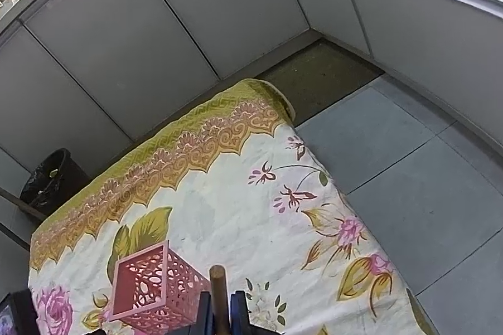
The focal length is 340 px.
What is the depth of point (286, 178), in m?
0.458
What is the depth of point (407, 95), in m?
0.828
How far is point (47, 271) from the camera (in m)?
0.633
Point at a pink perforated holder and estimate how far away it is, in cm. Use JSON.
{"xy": [168, 292], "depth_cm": 32.7}
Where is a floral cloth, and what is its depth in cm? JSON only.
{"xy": [227, 184], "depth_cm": 51.0}
